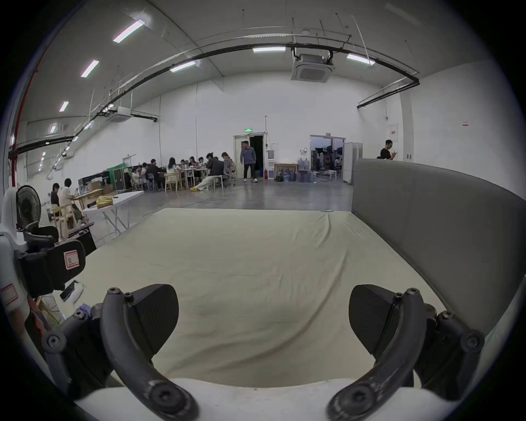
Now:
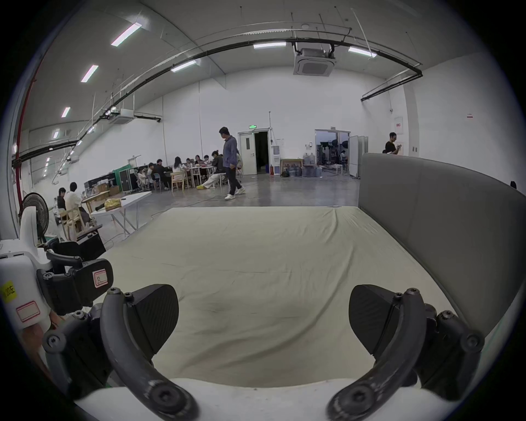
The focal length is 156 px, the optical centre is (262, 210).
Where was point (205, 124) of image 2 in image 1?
[201, 125]
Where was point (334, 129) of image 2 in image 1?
[329, 135]
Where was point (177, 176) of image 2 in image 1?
[171, 177]
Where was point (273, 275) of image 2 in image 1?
[264, 278]
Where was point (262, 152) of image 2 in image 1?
[257, 156]
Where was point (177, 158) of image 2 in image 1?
[172, 159]
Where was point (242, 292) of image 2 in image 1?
[232, 295]
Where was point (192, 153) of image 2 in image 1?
[187, 154]
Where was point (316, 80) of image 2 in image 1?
[313, 86]
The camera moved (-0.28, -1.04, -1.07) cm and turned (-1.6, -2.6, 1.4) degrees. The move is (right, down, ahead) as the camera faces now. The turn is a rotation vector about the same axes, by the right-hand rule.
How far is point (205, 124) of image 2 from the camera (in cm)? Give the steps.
Same point in image 1: (201, 125)
Lens distortion: too large to triangulate
Estimated depth ≈ 648.1 cm
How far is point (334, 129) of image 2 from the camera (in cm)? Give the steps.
Same point in image 1: (329, 135)
Lens distortion: too large to triangulate
Estimated depth ≈ 591.3 cm
